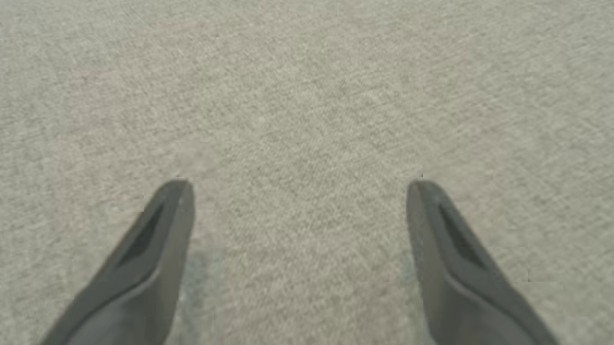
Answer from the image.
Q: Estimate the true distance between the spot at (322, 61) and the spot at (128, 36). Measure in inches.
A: 2.9 inches.
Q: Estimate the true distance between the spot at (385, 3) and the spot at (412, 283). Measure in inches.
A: 5.4 inches.
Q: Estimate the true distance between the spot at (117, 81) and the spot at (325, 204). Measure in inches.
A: 3.3 inches.
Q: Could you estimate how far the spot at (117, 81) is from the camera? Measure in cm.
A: 16.5 centimeters.
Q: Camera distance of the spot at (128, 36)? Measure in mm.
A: 190 millimeters.
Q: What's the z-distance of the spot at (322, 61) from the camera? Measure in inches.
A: 6.8 inches.
